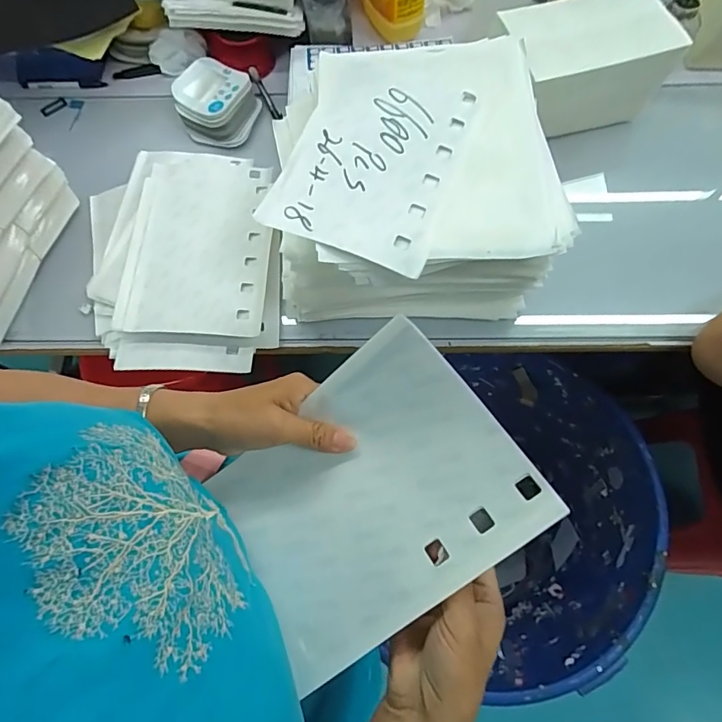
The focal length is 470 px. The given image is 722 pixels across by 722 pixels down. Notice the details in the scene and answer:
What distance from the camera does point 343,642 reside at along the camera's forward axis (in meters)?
0.32

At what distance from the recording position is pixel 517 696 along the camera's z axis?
62.1 cm

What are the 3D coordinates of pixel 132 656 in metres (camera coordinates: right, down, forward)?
(-0.099, 0.128, 0.205)

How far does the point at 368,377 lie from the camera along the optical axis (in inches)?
13.42

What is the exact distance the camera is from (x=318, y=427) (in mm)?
346

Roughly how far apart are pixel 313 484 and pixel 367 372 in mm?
95

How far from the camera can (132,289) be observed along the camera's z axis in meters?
0.58

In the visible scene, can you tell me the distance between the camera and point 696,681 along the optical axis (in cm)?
158.4

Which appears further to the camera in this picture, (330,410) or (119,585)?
(330,410)

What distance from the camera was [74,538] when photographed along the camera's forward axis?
222 mm

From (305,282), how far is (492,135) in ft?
0.81

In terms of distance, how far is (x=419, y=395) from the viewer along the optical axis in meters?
0.33

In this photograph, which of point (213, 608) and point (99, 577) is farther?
point (213, 608)

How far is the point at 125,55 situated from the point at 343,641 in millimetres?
838

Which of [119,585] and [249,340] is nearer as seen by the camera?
[119,585]

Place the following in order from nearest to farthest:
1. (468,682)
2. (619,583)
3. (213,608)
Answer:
1. (213,608)
2. (468,682)
3. (619,583)

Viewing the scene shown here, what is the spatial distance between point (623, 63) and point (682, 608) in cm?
189.9

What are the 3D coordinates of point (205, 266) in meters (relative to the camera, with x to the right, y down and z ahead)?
(-0.196, -0.119, 0.594)

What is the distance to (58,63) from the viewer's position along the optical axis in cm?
68.9

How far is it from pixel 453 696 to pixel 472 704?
0.01 m

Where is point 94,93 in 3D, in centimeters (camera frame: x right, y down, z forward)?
(-40.4, -40.5, 71.6)

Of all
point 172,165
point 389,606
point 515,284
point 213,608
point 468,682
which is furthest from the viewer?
point 172,165

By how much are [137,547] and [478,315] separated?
0.46 meters
